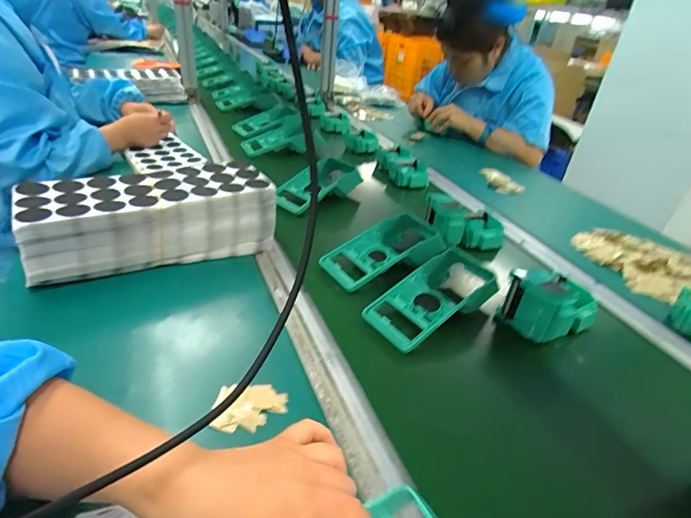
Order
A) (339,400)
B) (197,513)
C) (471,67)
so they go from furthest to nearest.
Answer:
(471,67)
(339,400)
(197,513)

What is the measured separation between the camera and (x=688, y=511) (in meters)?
0.358

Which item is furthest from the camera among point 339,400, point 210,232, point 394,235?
point 394,235

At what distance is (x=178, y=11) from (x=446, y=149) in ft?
2.855

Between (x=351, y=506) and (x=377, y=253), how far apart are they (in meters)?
0.396

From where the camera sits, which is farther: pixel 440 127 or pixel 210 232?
pixel 440 127

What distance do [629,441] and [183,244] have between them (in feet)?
1.852

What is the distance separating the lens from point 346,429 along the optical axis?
1.266ft

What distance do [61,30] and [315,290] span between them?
2.227 m

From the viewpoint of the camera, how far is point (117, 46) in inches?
78.81

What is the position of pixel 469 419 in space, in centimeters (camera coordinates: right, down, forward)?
(14.3, 18.5, 47.6)

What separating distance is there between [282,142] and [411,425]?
71.8 cm

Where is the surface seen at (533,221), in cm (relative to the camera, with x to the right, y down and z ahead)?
(41.0, -8.2, 89.5)

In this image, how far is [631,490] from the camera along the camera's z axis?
1.283ft

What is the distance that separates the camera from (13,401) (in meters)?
0.252

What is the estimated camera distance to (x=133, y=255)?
0.533m

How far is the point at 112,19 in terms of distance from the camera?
205.0 cm

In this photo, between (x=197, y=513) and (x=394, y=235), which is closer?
(x=197, y=513)

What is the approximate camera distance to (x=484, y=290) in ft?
1.749

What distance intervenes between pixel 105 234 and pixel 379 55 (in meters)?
1.957

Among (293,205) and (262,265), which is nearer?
(262,265)

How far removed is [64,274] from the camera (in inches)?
19.64

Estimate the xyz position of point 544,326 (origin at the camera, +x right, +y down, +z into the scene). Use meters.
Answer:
(0.240, 0.081, 0.496)
